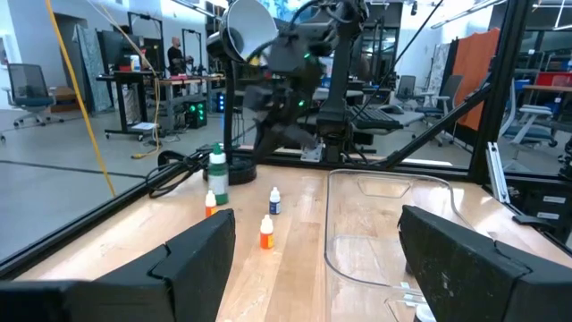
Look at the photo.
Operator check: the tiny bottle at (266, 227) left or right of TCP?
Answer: Left.
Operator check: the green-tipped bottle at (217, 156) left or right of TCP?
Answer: Left.
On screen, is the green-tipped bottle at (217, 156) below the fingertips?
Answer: No.
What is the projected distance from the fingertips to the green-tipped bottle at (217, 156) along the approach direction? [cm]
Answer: Approx. 40 cm.
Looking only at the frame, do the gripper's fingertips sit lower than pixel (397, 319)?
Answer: No.
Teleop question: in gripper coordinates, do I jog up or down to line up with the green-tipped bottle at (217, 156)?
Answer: Down.
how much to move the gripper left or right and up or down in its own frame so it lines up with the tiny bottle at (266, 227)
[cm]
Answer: 4 cm left, 18 cm down.
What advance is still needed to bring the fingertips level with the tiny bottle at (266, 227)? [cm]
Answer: Approx. 28 cm.
